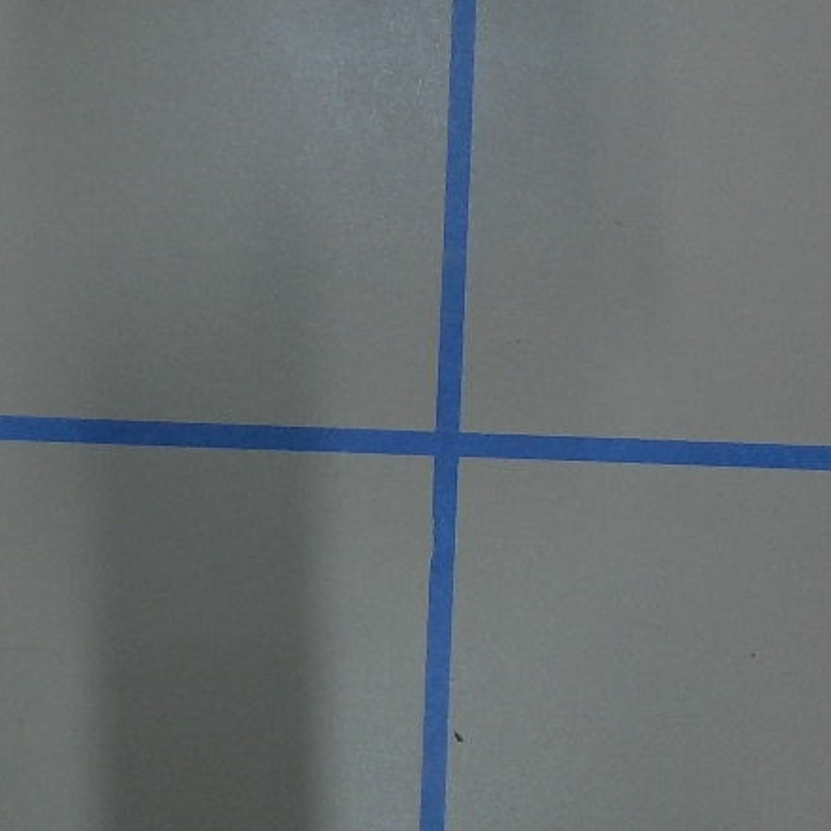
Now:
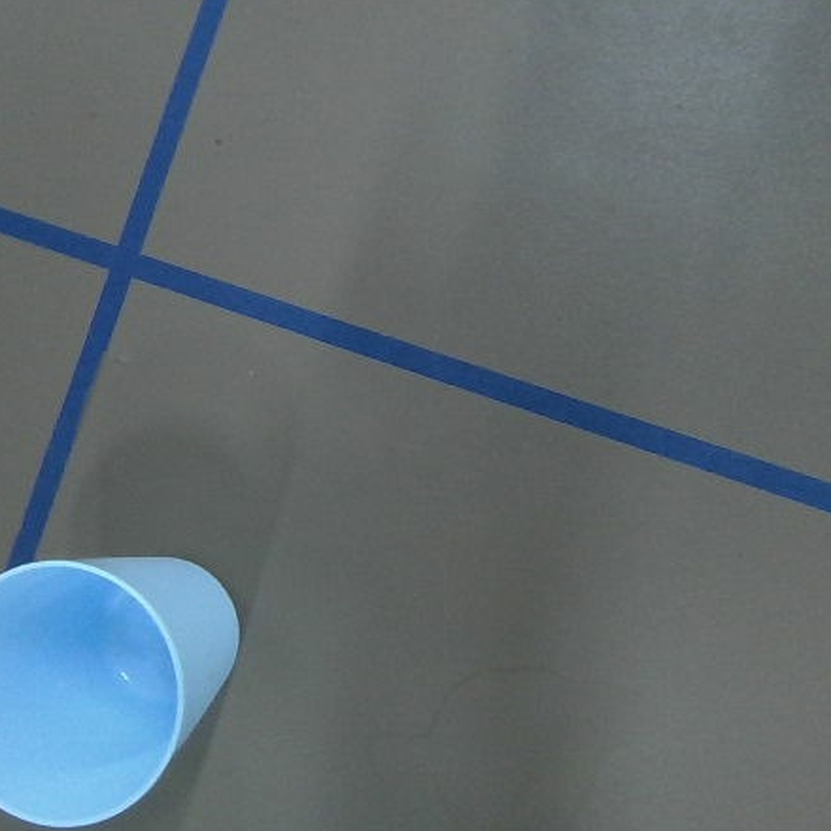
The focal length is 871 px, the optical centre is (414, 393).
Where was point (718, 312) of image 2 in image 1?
[16, 304]
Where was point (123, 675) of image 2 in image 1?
out of view
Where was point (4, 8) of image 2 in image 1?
out of view
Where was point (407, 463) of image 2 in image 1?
out of view
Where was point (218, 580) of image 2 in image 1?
out of view
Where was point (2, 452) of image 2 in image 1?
out of view
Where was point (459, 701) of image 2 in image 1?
out of view
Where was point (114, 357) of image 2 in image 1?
out of view
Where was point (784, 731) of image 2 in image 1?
[167, 638]
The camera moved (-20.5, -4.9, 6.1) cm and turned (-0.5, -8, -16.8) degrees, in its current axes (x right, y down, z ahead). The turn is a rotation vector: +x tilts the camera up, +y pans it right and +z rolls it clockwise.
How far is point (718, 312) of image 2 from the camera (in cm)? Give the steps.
In image 1: (16, 304)
Lens distortion: small
Without the rotation = (16, 304) rotated by (0.5, 8, 16.8) degrees = (194, 212)
Parallax in x = 194 − 718 = -524 px
Pixels from centre = 194 − 414 = -220 px
Depth = (focal length × move right − pixels from centre × move ahead) / parallax = (871 × (-20.5) − (-220) × 6.1) / (-524) = (-17855.5 − (-1342)) / (-524) = -16513.5 / (-524) = 31.5 cm
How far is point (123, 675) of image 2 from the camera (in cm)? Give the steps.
In image 1: out of view, so can't triangulate
Depth by eye ≈ 33.0 cm
